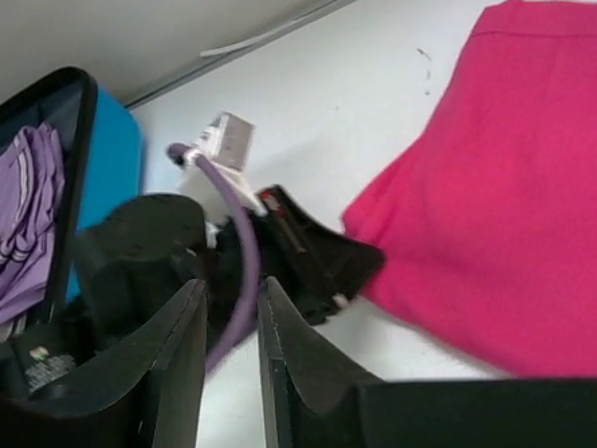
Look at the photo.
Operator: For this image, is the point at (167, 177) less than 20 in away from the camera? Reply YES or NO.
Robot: NO.
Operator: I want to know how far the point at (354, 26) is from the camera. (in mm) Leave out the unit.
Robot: 590
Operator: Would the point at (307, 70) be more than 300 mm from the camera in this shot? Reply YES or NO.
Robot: YES.
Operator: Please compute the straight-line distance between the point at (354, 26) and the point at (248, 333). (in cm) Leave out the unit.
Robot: 40.0
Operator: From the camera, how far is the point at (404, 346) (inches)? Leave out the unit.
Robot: 16.1
